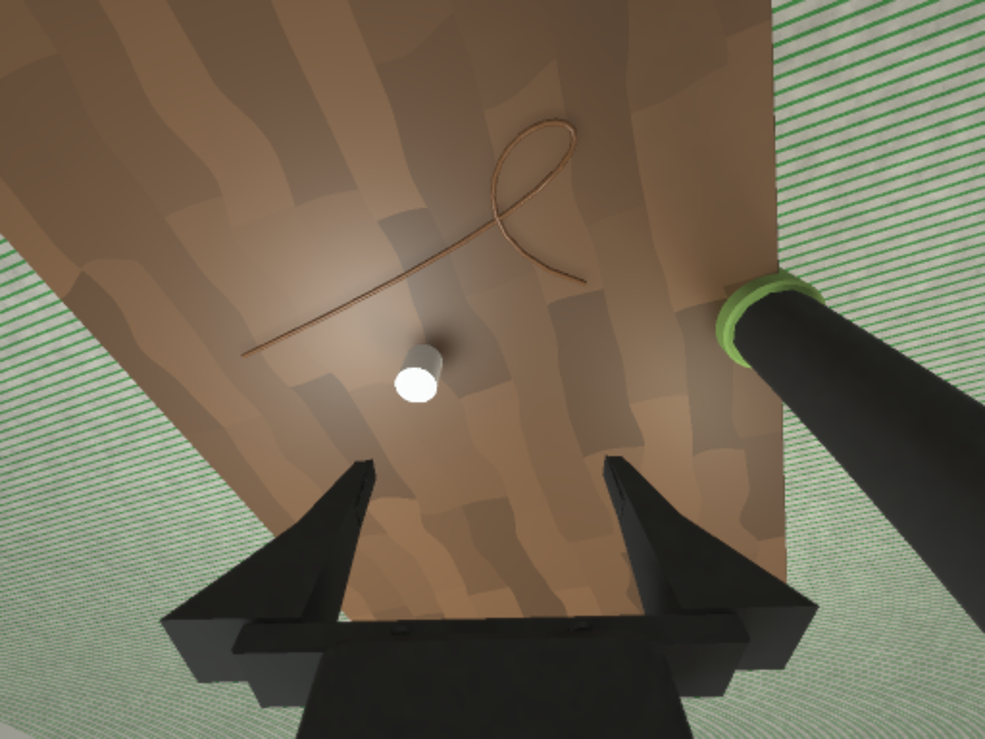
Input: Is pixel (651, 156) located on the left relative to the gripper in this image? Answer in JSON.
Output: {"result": false}
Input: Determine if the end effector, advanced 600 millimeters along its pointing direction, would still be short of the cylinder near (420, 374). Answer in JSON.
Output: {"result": false}
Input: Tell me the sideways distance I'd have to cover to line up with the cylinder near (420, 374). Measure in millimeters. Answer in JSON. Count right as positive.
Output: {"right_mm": -62}
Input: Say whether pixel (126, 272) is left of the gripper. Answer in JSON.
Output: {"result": true}
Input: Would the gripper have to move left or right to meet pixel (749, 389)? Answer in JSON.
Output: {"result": "right"}
